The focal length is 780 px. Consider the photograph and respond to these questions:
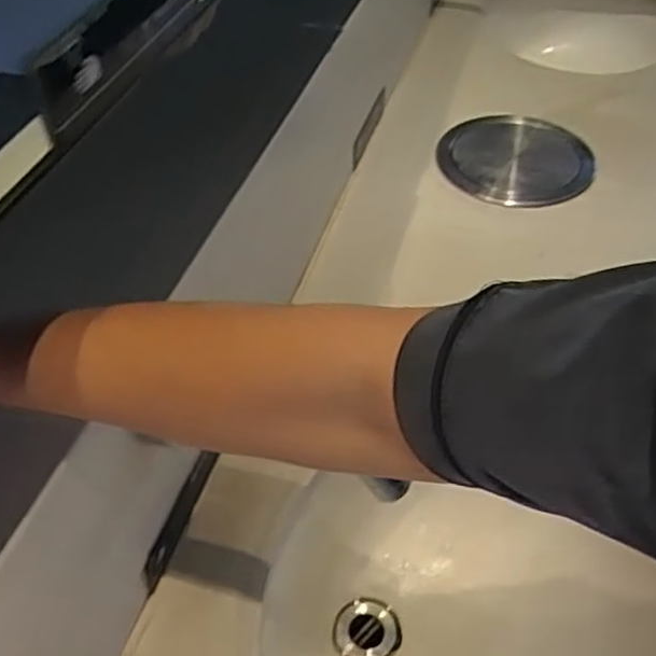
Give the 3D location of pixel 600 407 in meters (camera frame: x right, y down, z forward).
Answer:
(0.094, 0.028, 0.265)

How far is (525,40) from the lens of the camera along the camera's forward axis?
4.371 feet

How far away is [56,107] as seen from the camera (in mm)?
337

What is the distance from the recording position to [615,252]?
2.816 ft

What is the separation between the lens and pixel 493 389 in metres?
0.285

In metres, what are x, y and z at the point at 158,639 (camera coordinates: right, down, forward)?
(-0.120, 0.221, 0.556)

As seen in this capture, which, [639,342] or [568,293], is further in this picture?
[568,293]

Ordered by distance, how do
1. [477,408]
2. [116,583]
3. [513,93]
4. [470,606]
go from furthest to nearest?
[513,93], [470,606], [116,583], [477,408]

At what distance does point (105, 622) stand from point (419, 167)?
2.508 feet

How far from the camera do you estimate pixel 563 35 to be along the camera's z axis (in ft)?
4.455

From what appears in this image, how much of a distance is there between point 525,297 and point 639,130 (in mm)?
813

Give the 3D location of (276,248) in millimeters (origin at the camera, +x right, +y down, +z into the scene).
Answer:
(-61, -94, 913)

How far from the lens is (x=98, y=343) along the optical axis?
35.3 centimetres

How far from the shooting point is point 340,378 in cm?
32.0

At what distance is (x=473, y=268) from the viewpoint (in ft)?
2.863

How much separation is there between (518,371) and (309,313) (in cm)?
9.8

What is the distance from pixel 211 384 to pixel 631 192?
2.422 feet

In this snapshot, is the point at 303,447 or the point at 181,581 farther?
the point at 181,581

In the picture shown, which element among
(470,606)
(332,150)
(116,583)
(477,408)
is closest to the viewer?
(477,408)

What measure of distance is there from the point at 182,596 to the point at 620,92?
0.881 metres

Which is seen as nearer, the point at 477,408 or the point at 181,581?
the point at 477,408

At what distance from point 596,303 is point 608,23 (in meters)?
1.304

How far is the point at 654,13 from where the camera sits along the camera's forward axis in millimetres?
1418
